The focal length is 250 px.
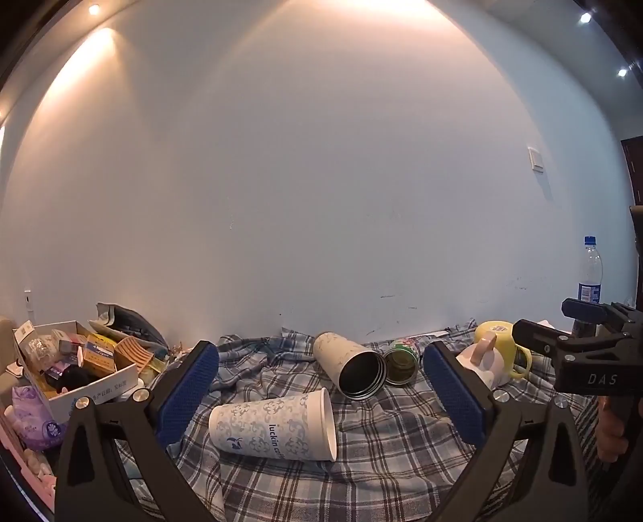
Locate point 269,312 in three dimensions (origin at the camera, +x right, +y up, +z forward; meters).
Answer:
(-0.122, -0.097, 0.570)

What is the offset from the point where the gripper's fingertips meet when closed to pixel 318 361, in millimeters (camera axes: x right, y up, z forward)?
(-7, -140, 323)

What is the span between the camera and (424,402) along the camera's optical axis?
0.312 meters

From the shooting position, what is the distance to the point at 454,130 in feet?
1.886

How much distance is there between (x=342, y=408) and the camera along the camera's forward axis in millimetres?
328

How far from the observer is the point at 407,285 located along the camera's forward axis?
0.595 metres

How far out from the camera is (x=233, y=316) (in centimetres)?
56.2

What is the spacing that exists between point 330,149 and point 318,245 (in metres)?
0.239

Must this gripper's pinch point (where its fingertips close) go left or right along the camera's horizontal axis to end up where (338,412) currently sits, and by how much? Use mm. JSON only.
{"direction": "right", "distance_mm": 25}

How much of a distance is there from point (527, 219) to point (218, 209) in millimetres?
966

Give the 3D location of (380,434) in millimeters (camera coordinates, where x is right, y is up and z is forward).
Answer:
(75, -209, 258)

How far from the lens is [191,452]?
0.202m

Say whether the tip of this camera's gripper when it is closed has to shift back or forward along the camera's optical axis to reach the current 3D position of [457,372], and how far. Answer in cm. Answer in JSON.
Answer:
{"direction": "back", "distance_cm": 5.0}

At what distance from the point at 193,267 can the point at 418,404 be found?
1.817 ft

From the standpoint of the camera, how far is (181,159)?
20.27 inches

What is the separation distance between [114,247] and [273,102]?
590mm

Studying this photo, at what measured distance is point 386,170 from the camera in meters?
0.567

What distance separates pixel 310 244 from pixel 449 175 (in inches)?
17.03

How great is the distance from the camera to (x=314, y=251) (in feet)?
1.864

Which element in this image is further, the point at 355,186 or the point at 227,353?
the point at 355,186

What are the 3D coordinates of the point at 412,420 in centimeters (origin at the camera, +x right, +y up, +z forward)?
(11.7, -19.2, 25.9)

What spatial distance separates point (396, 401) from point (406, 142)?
1.973 feet

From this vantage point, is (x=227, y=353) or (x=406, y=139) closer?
(x=227, y=353)

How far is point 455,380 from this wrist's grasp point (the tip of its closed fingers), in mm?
74

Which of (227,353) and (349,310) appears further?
(349,310)
